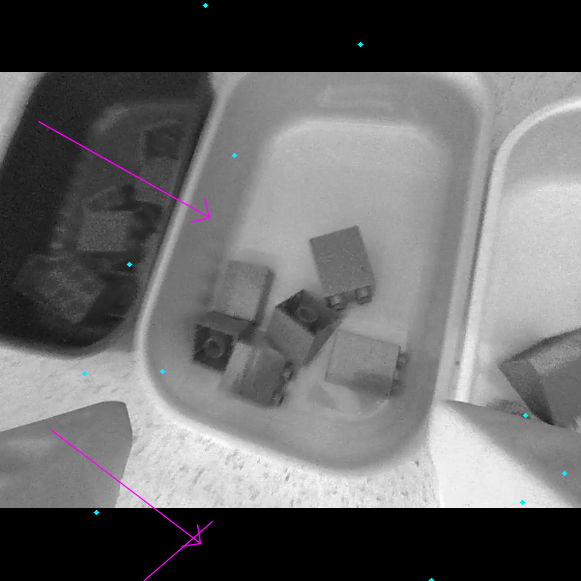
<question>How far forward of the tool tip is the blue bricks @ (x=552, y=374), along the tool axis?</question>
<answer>68 millimetres</answer>
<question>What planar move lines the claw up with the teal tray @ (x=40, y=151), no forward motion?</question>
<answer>194 millimetres to the left and 31 millimetres up</answer>
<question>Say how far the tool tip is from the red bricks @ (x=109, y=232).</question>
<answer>223 millimetres</answer>
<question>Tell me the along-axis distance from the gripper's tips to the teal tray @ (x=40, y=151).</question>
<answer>253 millimetres</answer>
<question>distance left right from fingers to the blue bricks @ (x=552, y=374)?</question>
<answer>127 millimetres to the right</answer>
